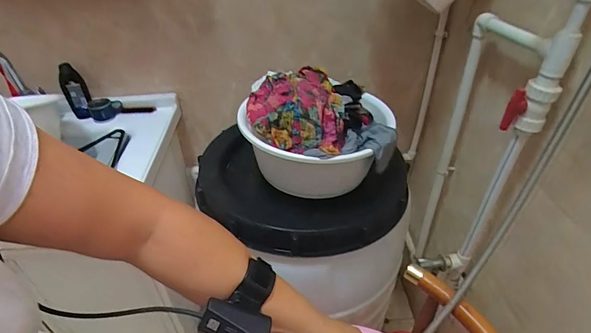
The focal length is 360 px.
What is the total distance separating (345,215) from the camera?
0.782 metres

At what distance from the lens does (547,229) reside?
0.680 meters

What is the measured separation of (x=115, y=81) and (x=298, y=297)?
0.875m

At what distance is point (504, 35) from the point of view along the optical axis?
2.625ft

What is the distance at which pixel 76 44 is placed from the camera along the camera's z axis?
92.4 centimetres

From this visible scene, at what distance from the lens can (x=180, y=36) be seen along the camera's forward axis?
943mm

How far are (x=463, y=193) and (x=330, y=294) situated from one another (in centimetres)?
52.9

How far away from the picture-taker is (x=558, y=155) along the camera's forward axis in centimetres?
62.2

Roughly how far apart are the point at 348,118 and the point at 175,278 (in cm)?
46.9

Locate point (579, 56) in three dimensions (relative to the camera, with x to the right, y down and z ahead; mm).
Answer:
(476, -185, 603)

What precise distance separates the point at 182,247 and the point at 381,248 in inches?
19.69

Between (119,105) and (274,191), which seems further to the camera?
(119,105)

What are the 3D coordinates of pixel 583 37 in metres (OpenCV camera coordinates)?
(0.467, -0.209, 0.582)

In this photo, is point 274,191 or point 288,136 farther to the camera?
point 274,191

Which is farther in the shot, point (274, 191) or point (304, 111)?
point (274, 191)

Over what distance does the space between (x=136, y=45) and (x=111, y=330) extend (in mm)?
846

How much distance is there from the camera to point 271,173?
78.3 cm

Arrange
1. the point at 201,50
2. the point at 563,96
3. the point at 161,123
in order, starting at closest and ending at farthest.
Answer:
1. the point at 563,96
2. the point at 201,50
3. the point at 161,123

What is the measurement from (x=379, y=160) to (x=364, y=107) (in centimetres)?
14.5

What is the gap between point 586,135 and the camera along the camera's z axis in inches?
23.32

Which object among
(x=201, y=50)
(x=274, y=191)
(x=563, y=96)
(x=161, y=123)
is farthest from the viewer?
(x=161, y=123)

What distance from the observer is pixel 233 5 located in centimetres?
89.9

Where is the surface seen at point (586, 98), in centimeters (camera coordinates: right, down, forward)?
(44.0, -10.3, 54.5)
